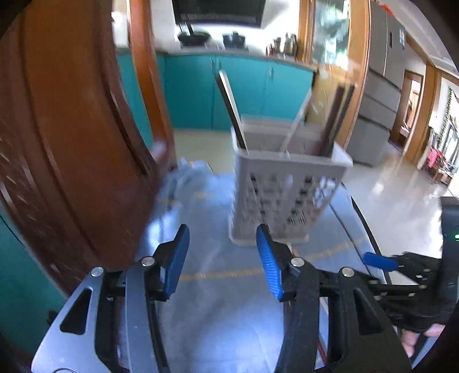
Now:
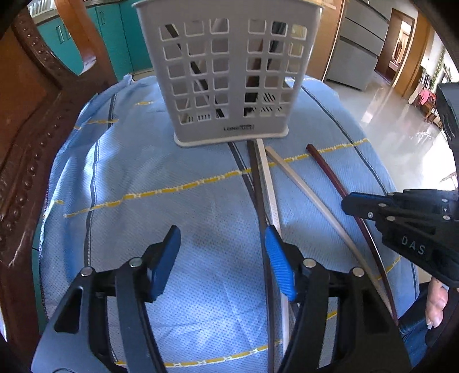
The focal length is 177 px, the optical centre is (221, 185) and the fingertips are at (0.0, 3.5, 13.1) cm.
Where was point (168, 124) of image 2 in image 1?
[223, 221]
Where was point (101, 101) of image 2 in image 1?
[168, 185]
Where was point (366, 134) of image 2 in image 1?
[365, 233]
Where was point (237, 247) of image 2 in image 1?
[270, 312]
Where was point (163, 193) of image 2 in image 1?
[222, 277]
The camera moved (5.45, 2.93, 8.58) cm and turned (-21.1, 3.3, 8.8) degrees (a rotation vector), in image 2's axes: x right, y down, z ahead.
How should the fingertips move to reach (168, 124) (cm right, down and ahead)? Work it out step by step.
In image 1: (223, 221)
Lens distortion: too large to triangulate
Depth by eye ≈ 20.6 cm
Right of the camera ≈ -6.7 cm
Down from the camera ≈ -7.7 cm
From the fingertips = (right, down, depth) - fingertips = (-6.7, -7.7, 20.6) - (0.0, 3.5, 13.1) = (-6.7, -11.2, 7.5) cm
Between the fingers? no
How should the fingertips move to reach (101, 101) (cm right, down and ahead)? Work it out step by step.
In image 1: (168, 185)
Lens distortion: too large to triangulate
Depth by eye ≈ 20.0 cm
Right of the camera ≈ -18.3 cm
Down from the camera ≈ -12.7 cm
From the fingertips = (right, down, depth) - fingertips = (-18.3, -12.7, 20.0) - (0.0, 3.5, 13.1) = (-18.3, -16.2, 6.9) cm
Between the fingers? no
